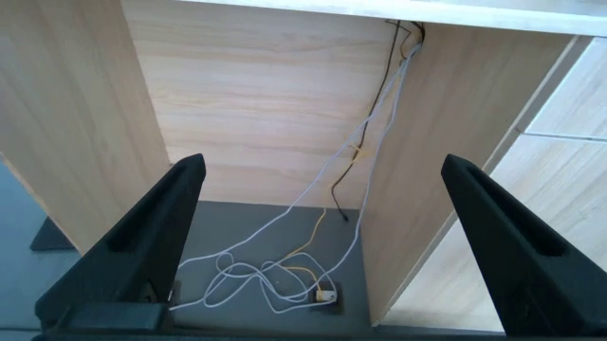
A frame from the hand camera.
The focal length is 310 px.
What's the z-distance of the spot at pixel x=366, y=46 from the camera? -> Approx. 849 millimeters
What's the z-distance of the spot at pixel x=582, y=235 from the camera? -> Approx. 610 millimeters
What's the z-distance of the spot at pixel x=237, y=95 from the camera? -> Approx. 967 millimeters
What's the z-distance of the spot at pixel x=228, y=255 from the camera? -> Approx. 1185 millimeters
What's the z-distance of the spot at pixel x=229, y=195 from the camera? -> Approx. 1300 millimeters
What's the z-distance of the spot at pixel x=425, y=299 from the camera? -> Approx. 850 millimeters
